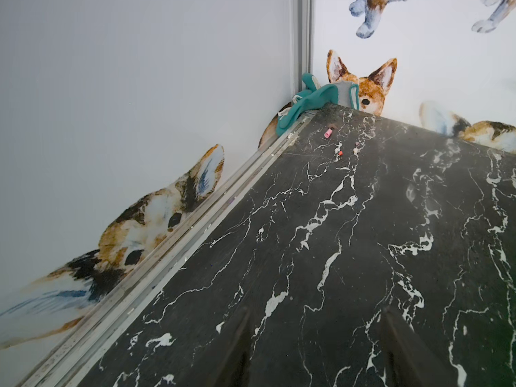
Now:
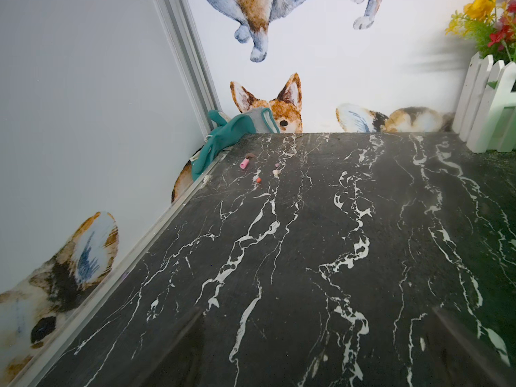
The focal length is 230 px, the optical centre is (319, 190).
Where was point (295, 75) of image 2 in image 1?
[394, 60]
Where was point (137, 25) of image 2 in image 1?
out of view
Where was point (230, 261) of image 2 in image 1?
[316, 216]
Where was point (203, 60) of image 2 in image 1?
[312, 23]
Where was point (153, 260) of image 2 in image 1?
[257, 196]
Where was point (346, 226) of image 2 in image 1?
[415, 219]
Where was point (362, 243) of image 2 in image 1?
[427, 238]
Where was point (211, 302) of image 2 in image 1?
[303, 243]
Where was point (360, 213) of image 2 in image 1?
[428, 212]
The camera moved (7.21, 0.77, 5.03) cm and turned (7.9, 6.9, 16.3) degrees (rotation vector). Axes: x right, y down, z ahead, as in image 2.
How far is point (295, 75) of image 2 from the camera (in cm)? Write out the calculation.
Same point in image 1: (394, 60)
Lens distortion: small, but non-square pixels can throw off triangulation
Depth by eye ≈ 43.6 cm
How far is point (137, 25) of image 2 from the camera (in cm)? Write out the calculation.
Same point in image 1: out of view, so can't triangulate
Depth by eye ≈ 33.4 cm
